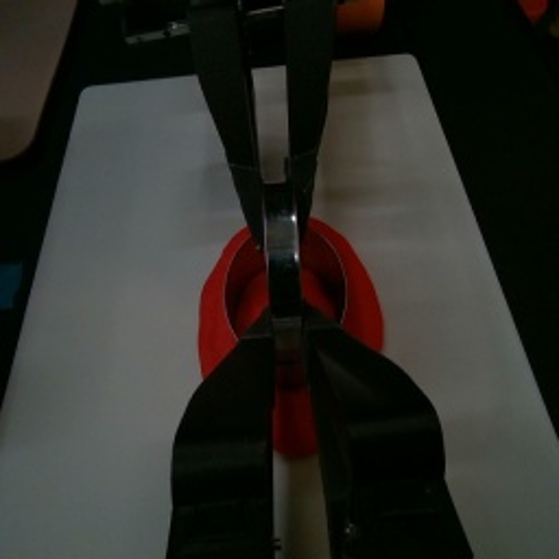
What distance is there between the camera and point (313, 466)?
0.510 ft

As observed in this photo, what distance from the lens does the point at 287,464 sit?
156 mm

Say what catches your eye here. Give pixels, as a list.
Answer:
- cutter (330, 269)
